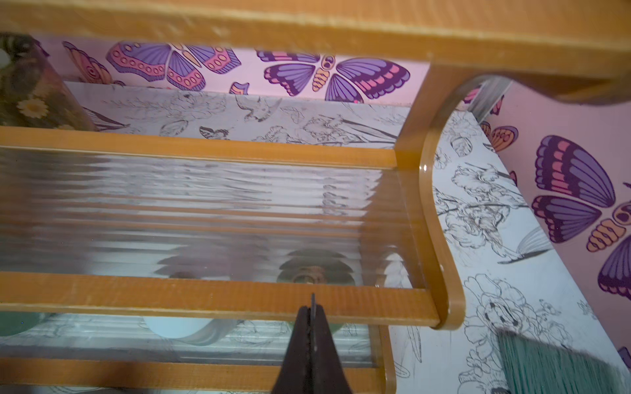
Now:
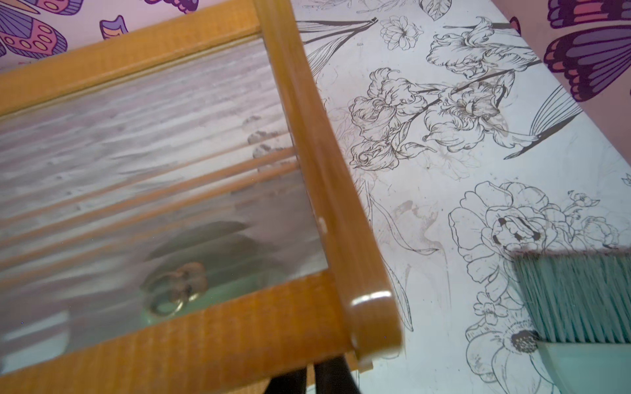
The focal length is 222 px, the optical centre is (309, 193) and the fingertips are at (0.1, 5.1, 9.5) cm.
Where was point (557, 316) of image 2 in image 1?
[524, 382]
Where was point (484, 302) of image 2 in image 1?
[474, 358]
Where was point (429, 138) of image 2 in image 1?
[447, 231]
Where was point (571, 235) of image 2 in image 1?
[539, 330]
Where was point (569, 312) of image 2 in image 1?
[533, 382]
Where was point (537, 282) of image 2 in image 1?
[513, 354]
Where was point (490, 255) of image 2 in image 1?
[482, 326]
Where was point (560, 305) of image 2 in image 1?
[527, 374]
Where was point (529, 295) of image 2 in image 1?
[507, 363]
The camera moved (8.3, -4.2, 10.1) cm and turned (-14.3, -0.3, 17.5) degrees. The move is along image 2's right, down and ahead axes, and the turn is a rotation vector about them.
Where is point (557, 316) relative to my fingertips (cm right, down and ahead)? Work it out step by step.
Same point in image 1: (524, 382)
Lens distortion: small, but non-square pixels can throw off triangulation
Estimated depth ~ 17.4 cm
Right of the camera ~ 19.5 cm
Down from the camera ~ 9.0 cm
From the fingertips = (right, down, depth) - fingertips = (19.5, 9.0, 17.4) - (0.1, 5.1, 9.5) = (19.4, 3.9, 7.9) cm
Between the fingers? no
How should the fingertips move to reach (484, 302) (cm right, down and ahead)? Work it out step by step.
Same point in image 1: (474, 358)
Lens distortion: small, but non-square pixels can throw off triangulation
Estimated depth ~ 19.1 cm
Right of the camera ~ 15.1 cm
Down from the camera ~ 8.8 cm
From the fingertips = (right, down, depth) - fingertips = (15.1, 8.8, 19.1) - (0.1, 5.1, 9.5) = (15.0, 3.7, 9.6) cm
Between the fingers? no
